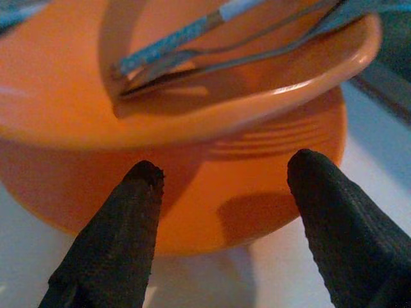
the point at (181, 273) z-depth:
12 cm
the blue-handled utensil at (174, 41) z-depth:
16 cm
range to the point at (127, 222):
7 cm
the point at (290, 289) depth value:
11 cm
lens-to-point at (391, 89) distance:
18 cm
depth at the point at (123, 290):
6 cm
